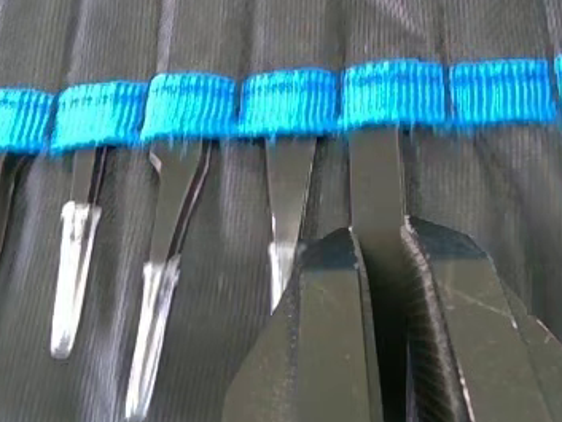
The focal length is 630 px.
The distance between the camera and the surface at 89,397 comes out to 4 inches.
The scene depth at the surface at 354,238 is 4 inches.
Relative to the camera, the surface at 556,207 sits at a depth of 4 inches.
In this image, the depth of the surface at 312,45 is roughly 4 inches.
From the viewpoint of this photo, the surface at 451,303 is 3 inches away.
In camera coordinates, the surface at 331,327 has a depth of 3 inches.
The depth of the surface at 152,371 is 4 inches.
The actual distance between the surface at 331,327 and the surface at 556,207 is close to 2 inches.
